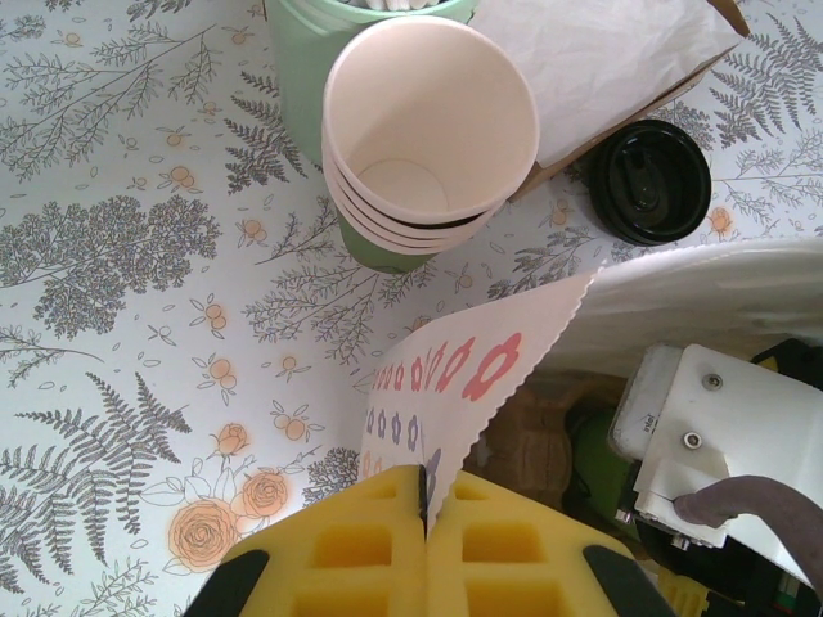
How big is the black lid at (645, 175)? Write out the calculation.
True size ≈ 8.9 cm
Endpoints: (622, 128), (677, 239)
Size in the image = √((677 - 622)² + (239 - 128)²) = 124 px
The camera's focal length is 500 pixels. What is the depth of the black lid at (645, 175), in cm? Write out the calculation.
Depth = focal length × true size / size in the image = 500 × 8.9 / 124 = 35.9 cm
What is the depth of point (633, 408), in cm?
17.3
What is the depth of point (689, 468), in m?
0.152
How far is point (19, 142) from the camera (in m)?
0.319
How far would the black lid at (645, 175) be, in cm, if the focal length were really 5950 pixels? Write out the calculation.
Depth = focal length × true size / size in the image = 5950 × 8.9 / 124 = 427.1 cm
